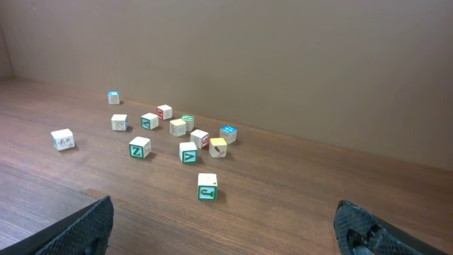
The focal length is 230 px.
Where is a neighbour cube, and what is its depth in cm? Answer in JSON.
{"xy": [140, 144], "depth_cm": 44.2}
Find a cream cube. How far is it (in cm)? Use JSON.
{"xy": [199, 135], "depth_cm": 50.0}
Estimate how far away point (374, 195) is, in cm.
41.9
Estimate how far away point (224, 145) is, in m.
0.47
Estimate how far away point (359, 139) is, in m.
0.57
